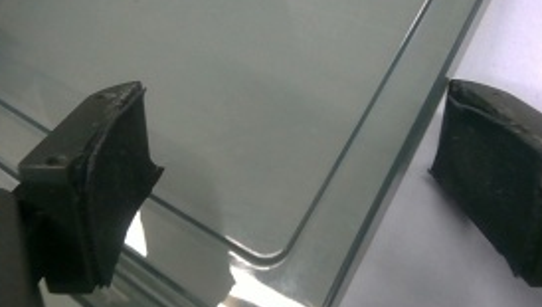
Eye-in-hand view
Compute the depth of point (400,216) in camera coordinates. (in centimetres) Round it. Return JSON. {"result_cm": 10}
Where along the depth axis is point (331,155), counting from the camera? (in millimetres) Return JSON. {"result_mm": 114}
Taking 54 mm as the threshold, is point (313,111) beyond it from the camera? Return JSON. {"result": true}
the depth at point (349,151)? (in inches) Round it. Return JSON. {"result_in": 4}
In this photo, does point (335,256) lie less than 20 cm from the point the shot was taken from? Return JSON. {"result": true}
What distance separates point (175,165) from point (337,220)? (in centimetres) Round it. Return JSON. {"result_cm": 5}
